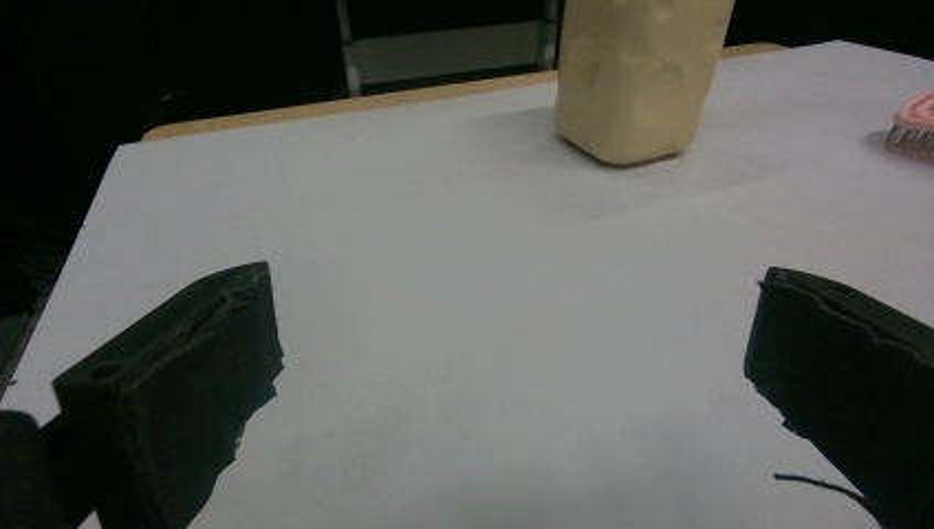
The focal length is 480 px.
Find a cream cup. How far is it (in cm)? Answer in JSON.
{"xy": [639, 76], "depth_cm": 28.6}
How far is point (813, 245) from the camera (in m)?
0.26
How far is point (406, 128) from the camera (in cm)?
39.5
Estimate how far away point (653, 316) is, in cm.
21.7
